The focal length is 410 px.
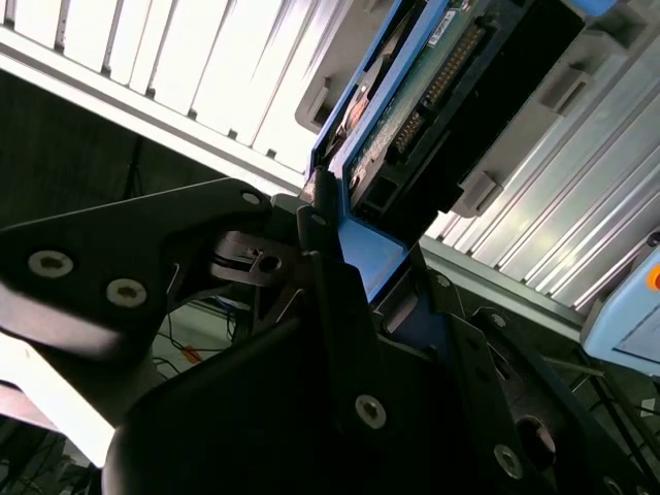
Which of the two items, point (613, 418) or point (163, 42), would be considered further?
point (613, 418)

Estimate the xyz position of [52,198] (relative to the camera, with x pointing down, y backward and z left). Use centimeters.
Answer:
(-15.4, -133.5, 91.4)

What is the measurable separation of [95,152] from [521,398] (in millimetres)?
1420

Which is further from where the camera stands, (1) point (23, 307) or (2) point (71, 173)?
(2) point (71, 173)

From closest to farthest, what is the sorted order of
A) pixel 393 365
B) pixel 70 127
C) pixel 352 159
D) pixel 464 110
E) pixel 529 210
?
pixel 393 365 < pixel 464 110 < pixel 352 159 < pixel 529 210 < pixel 70 127

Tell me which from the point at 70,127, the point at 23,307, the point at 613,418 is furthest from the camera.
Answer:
the point at 613,418

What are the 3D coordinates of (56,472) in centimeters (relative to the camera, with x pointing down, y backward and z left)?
(102.7, -182.0, 122.8)

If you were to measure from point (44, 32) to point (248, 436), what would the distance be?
41.6cm

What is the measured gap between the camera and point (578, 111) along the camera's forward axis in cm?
36.8

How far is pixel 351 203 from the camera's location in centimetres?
13.8

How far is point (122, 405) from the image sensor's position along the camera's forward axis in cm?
6.4

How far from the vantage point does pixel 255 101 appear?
36.8 centimetres

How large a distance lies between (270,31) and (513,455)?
0.352 metres

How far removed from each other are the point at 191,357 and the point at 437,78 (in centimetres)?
155.8

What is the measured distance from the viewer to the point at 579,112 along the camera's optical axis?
369mm

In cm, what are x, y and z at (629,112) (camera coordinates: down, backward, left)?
(-12.0, -36.8, -27.4)

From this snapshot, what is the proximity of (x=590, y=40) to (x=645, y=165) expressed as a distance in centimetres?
15.0

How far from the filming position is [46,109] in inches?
46.77

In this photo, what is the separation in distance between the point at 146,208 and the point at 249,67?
0.303 metres

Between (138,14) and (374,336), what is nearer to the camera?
(374,336)

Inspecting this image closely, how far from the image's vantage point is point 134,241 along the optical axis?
0.079 meters

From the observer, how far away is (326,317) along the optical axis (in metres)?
0.079

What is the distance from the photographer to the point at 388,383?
0.238 feet
